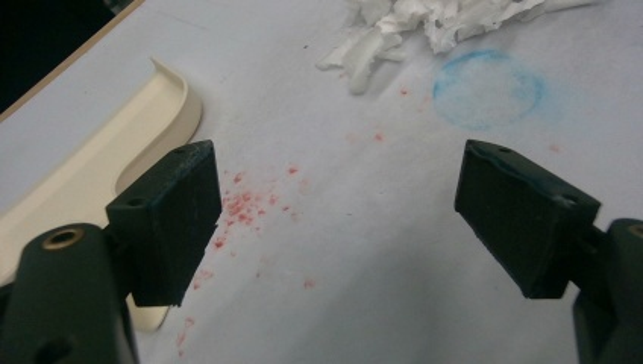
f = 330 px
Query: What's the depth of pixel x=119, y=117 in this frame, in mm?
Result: 252 mm
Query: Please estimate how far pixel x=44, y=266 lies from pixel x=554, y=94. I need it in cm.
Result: 17.8 cm
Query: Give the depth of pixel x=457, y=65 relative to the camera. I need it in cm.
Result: 16.5 cm
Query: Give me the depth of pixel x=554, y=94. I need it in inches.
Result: 5.5 in
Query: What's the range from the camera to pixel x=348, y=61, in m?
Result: 0.195 m
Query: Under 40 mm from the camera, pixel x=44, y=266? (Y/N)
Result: N
